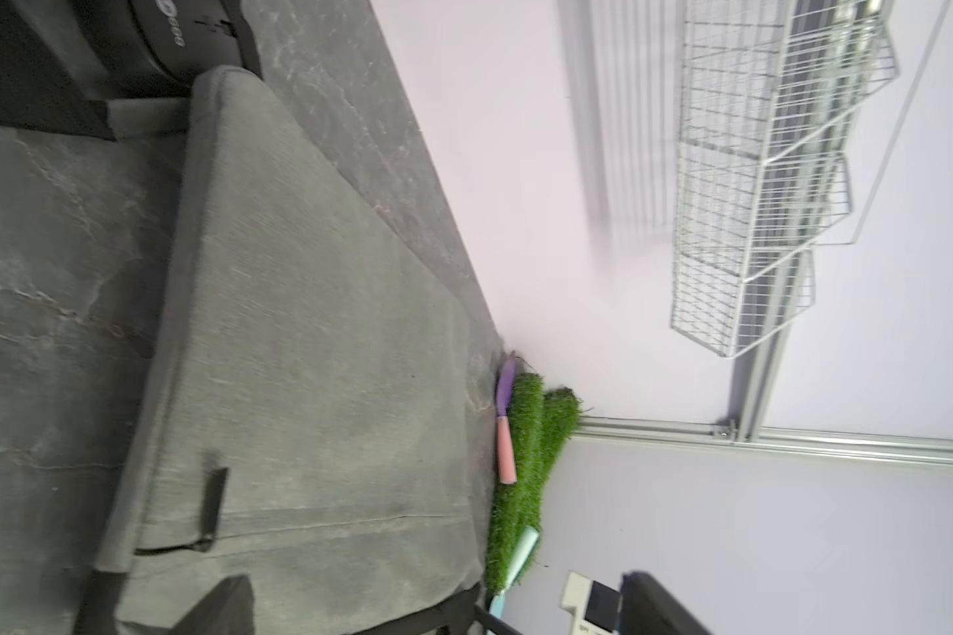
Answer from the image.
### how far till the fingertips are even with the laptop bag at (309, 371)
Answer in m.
0.154

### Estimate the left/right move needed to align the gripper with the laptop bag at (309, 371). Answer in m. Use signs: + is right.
-0.065

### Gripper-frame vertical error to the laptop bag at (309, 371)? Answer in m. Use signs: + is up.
-0.033

